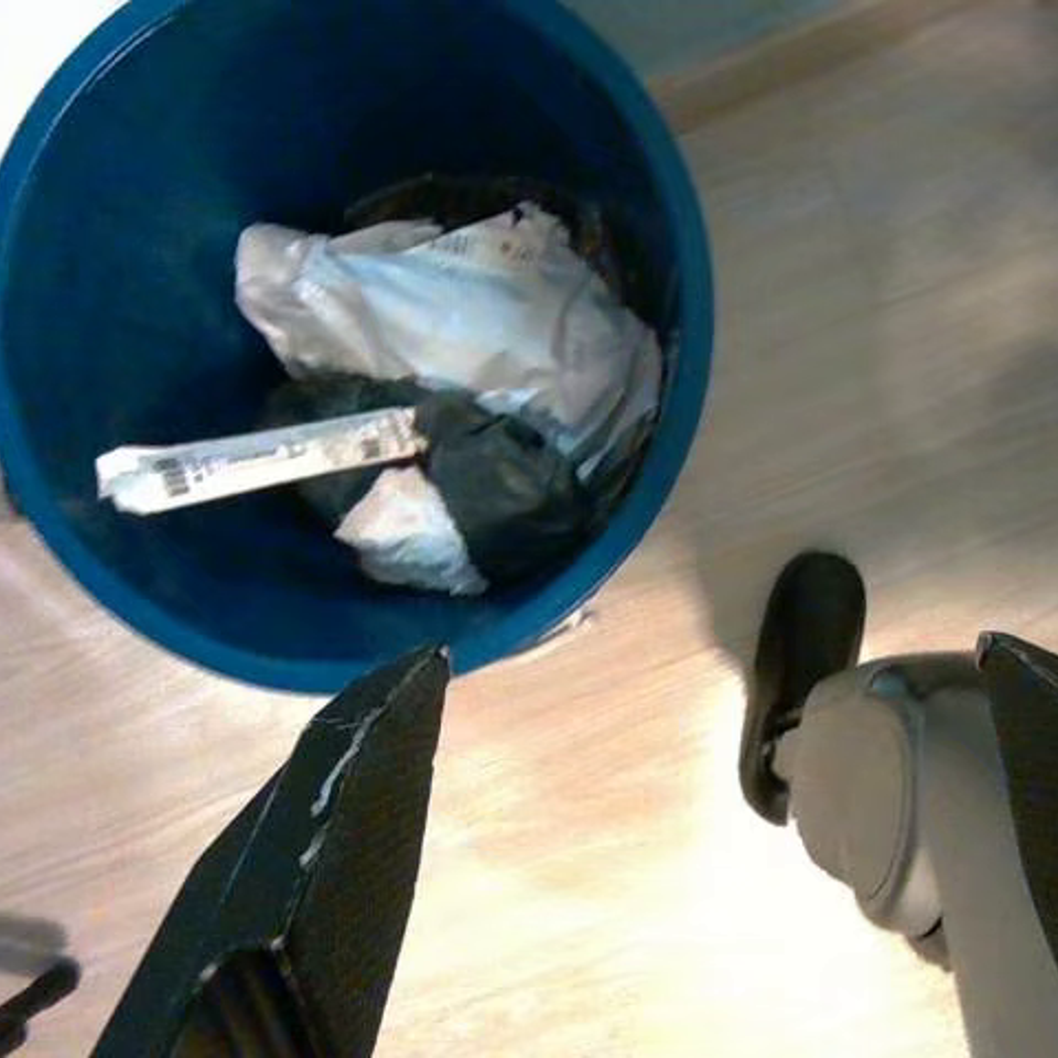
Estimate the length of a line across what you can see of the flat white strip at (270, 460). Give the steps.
Actual size ≈ 14.5 cm
Endpoints: (97, 486), (426, 438)
Size in pixels = √((426 - 97)² + (486 - 438)²) = 332 px
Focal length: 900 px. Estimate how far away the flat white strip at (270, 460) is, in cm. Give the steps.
Depth = focal length × actual size / size in pixels = 900 × 14.5 / 332 = 39.3 cm
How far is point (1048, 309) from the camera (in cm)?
61.6
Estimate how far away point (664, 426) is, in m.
0.353
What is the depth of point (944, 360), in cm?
61.7
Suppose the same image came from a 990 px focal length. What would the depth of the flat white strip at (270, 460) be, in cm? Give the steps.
Depth = focal length × actual size / size in pixels = 990 × 14.5 / 332 = 43.2 cm
